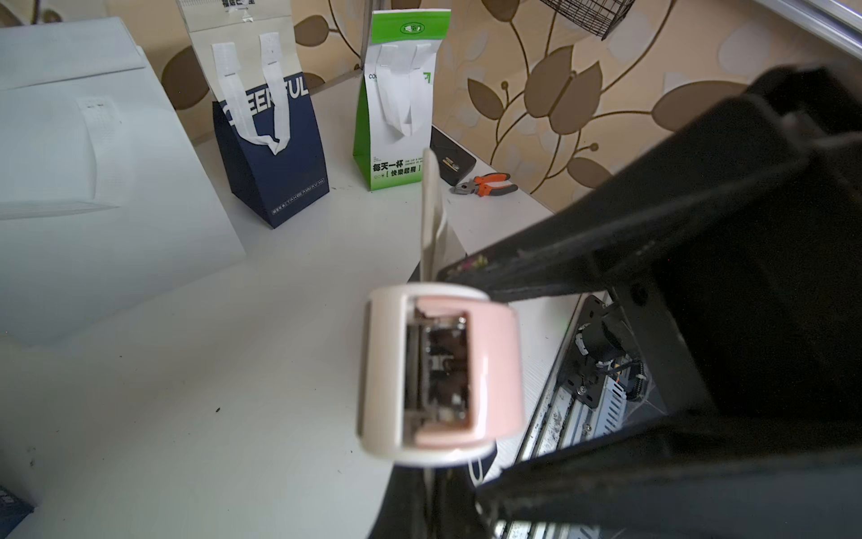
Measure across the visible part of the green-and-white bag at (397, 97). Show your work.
Real span ≈ 12.1 cm
Opposite edges: (360, 91), (431, 103)
Span in the image = sqrt((431 - 360)^2 + (103 - 91)^2) = 72 px
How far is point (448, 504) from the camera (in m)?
0.064
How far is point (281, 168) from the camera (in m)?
0.434
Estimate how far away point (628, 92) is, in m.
0.550
